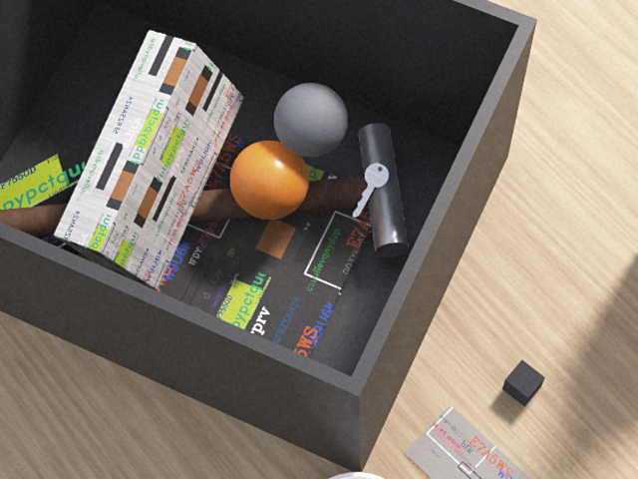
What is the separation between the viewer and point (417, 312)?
100.6 centimetres

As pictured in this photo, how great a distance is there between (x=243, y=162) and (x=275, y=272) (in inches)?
4.14

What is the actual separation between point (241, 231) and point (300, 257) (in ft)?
0.177

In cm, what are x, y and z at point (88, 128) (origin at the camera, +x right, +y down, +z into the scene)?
(-19.8, -9.5, 120.6)

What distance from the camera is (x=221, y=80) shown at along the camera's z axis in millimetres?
1071

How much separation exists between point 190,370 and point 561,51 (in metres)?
0.445

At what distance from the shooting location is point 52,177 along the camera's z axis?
1150 mm

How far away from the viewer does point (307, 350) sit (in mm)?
1108

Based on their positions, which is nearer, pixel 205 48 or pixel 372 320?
pixel 372 320

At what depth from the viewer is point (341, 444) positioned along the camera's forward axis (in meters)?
1.024

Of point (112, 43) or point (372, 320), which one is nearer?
point (372, 320)

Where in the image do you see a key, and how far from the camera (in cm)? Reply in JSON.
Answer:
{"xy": [373, 183], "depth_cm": 112.7}

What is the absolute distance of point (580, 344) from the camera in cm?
112.1

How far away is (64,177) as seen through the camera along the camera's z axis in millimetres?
1146

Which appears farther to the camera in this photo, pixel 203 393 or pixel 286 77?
pixel 286 77

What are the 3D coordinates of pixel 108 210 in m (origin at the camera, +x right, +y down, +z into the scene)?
(-0.150, -0.021, 1.001)

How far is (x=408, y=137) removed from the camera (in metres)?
1.192

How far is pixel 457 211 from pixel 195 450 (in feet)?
0.950

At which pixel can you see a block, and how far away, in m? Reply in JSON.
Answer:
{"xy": [523, 382], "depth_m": 1.084}
